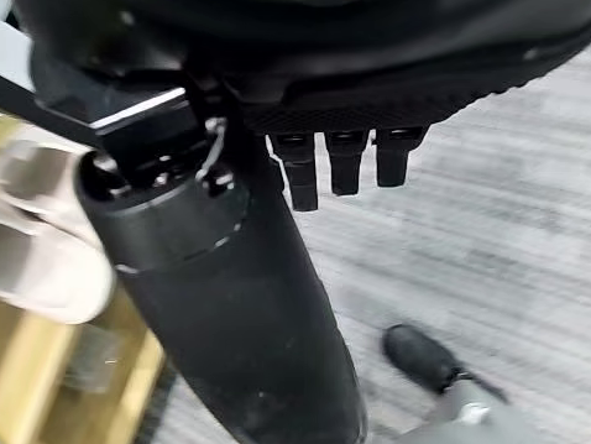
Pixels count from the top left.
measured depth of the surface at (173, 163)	0.06 metres
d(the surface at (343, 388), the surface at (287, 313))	0.03 metres
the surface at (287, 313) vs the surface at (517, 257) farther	the surface at (517, 257)
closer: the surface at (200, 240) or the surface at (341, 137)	the surface at (200, 240)
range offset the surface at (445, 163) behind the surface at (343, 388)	0.51 metres
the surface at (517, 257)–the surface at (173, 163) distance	0.60 metres
